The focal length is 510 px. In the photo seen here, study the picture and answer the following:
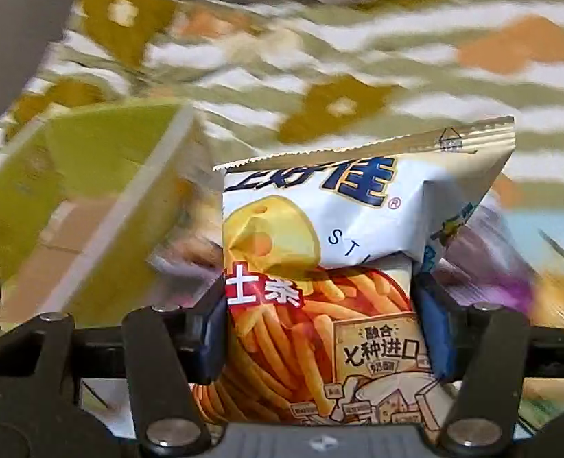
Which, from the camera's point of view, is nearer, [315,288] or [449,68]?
[315,288]

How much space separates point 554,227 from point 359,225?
14.91 inches

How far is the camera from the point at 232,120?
1080 millimetres

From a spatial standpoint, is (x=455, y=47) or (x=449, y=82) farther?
(x=455, y=47)

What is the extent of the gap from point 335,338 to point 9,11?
1737mm

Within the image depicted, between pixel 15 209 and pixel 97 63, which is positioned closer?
pixel 15 209

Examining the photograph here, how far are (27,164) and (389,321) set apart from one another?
0.608 meters

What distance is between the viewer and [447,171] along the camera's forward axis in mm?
125

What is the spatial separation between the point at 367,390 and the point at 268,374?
0.023 meters

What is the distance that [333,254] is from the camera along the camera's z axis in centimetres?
12.3

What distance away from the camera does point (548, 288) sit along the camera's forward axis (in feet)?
0.982

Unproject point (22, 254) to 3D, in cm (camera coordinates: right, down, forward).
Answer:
(-33.2, 4.0, 59.6)

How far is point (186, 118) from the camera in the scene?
0.517m

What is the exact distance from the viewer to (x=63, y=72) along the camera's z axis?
137.5 centimetres

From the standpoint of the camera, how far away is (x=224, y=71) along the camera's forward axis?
4.070 ft

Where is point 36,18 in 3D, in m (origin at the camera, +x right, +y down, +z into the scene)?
(-0.857, -0.688, 1.497)

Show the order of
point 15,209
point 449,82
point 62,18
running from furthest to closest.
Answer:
point 62,18 > point 449,82 > point 15,209

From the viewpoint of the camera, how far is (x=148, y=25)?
132.2cm

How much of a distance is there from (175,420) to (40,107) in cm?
140.9

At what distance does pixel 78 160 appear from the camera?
2.088ft

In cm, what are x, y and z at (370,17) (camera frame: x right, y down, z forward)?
(22.2, -53.6, 120.9)

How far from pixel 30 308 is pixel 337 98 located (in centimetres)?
73.0

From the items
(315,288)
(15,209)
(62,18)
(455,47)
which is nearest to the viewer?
(315,288)
